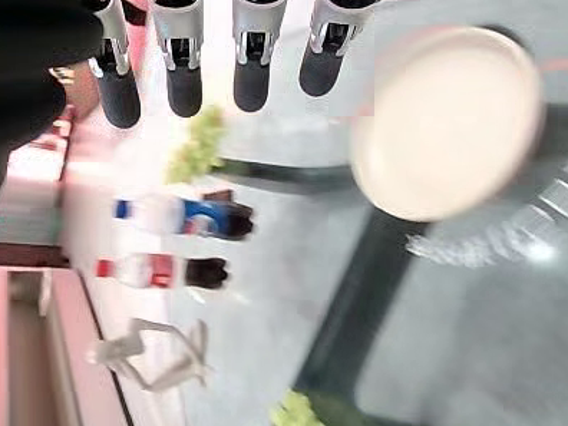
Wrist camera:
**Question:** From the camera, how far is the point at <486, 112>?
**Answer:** 45.2 centimetres.

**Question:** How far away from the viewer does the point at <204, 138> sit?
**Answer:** 88.6 centimetres.

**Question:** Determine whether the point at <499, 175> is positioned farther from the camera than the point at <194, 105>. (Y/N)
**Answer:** Y.

